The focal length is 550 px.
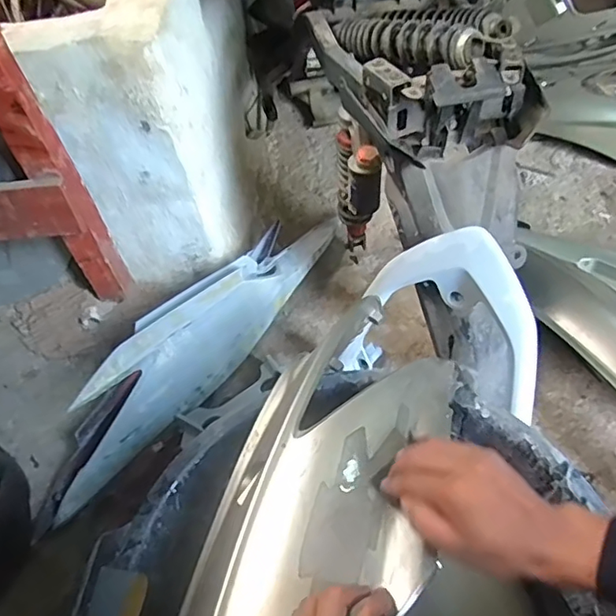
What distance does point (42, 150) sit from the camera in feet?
2.50

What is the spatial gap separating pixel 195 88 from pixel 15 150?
279 millimetres

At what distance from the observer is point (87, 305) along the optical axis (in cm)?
99.1

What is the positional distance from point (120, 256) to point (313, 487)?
2.198 feet

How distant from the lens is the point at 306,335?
0.97 m

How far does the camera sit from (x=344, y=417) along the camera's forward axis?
500 millimetres

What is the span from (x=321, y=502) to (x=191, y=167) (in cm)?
59.8

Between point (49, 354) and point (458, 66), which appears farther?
point (49, 354)

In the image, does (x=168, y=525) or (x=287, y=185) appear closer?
(x=168, y=525)

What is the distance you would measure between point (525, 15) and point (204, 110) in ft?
2.75

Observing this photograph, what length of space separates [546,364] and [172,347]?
581mm

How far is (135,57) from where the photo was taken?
725 millimetres

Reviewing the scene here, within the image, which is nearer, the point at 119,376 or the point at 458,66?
the point at 458,66

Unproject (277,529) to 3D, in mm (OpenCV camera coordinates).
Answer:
(-24, 179, 436)

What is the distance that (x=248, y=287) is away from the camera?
2.928 feet

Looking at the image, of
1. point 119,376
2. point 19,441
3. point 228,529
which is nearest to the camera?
point 228,529

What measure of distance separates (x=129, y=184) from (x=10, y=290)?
1.122 ft

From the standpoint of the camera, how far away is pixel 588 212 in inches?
42.78

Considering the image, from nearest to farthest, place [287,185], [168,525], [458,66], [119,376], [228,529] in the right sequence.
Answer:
[228,529] < [168,525] < [458,66] < [119,376] < [287,185]

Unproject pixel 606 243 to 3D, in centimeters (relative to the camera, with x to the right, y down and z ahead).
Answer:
(57.2, -12.2, 104.4)

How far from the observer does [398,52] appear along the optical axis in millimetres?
764

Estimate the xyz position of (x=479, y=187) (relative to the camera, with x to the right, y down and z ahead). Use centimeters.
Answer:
(22.2, -15.6, 71.2)

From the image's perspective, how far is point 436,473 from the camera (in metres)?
0.40
